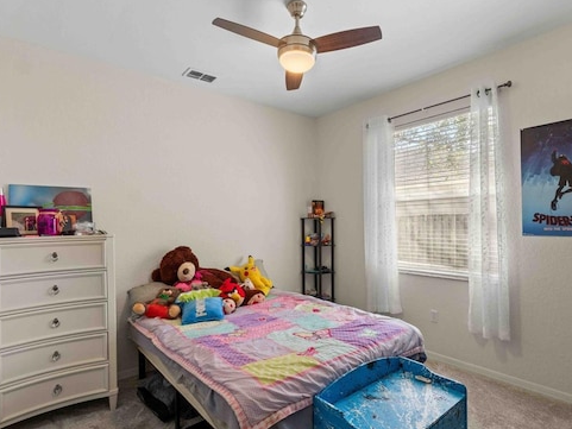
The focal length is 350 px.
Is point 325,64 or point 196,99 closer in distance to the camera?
point 325,64

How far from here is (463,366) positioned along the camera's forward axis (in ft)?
9.33

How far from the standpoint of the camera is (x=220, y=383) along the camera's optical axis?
1.68 meters

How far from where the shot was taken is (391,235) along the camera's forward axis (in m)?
3.42

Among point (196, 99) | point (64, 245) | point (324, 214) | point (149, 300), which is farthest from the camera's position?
point (324, 214)

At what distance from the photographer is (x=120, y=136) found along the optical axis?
3125 mm

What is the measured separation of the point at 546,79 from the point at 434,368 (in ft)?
8.13

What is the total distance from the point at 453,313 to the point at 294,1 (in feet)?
8.96

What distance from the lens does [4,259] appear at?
2.21 meters

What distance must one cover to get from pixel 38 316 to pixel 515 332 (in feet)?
11.1

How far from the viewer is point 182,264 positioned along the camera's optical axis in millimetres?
3143

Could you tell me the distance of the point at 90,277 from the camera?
2.48 m

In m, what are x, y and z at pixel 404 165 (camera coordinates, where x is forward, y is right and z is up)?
(3.43, 1.21, 0.49)

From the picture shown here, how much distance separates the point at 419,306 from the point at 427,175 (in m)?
1.27

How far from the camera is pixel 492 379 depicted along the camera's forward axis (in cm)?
263

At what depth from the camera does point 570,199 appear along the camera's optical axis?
2250mm

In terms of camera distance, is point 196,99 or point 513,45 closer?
point 513,45

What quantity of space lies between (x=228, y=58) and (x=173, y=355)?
2289 millimetres

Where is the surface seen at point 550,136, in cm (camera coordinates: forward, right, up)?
(237, 192, 57)

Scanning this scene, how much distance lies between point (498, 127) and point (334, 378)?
2.28 meters

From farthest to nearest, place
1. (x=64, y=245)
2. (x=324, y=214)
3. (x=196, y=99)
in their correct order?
(x=324, y=214), (x=196, y=99), (x=64, y=245)

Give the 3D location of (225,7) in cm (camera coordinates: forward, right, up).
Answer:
(226, -37, 130)

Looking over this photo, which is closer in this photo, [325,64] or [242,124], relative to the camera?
[325,64]
